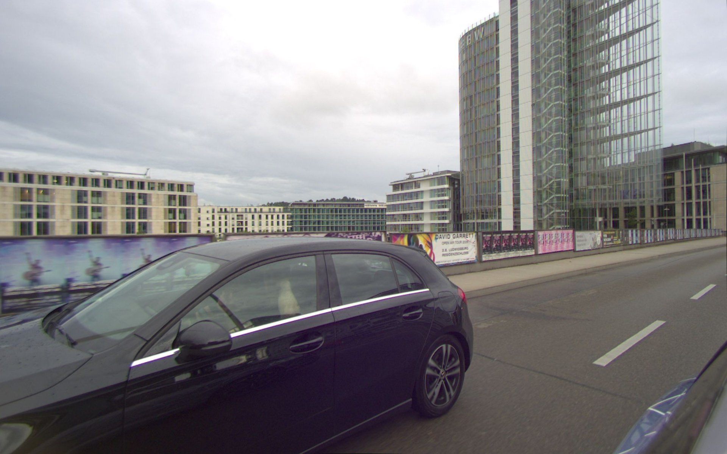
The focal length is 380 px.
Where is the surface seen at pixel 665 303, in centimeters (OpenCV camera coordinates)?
(600, 152, 735)

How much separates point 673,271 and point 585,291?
21.2ft

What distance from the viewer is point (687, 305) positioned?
280 inches

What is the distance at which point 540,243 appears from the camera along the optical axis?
14.1m

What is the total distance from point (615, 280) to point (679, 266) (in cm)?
584

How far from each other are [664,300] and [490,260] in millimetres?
4762

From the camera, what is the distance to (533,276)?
10.0 metres

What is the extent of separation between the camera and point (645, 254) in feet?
57.5

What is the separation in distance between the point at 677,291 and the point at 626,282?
138 centimetres

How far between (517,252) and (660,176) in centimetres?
8974

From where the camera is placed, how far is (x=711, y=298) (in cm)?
787

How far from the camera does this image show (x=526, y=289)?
878 centimetres

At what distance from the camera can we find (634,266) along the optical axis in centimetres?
1348

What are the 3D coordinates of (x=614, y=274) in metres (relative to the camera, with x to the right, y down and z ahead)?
(7.69, 1.52, 11.31)

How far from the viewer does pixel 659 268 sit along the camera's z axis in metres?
13.2

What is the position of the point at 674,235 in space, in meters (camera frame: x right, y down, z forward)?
(25.93, 0.97, 30.82)

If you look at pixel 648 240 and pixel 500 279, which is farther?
pixel 648 240

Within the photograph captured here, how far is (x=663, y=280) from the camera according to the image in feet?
33.8

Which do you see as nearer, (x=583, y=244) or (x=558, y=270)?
(x=558, y=270)

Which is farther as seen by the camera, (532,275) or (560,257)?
(560,257)

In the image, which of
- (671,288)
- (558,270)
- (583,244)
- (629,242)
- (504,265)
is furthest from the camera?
(629,242)

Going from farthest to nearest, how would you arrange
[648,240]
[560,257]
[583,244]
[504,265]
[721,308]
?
1. [648,240]
2. [583,244]
3. [560,257]
4. [504,265]
5. [721,308]

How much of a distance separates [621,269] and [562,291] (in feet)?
19.1
